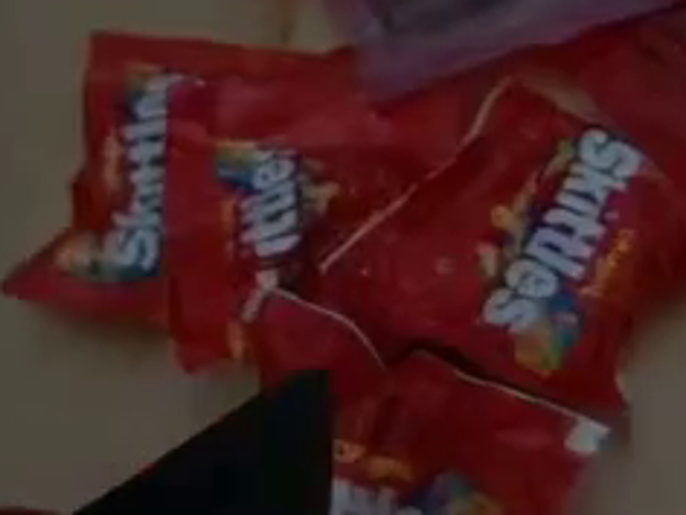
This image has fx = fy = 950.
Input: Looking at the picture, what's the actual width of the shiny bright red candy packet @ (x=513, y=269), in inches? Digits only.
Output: 2.3
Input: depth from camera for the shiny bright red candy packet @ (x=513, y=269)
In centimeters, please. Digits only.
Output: 19.8
